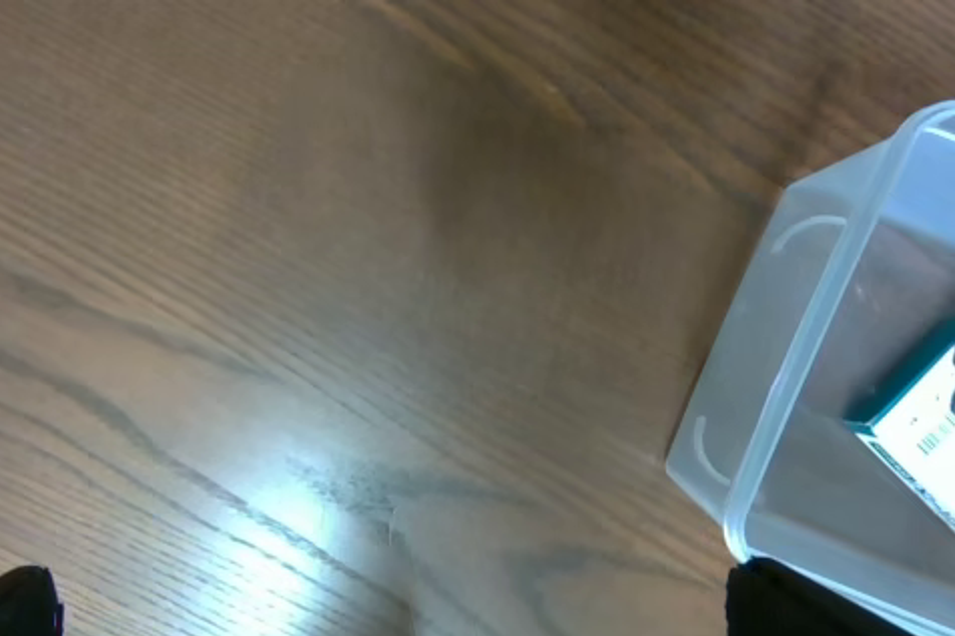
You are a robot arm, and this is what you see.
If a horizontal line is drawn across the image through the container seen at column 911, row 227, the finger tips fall below it.
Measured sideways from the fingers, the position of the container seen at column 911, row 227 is 250 mm right.
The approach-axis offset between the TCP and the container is 252 mm.
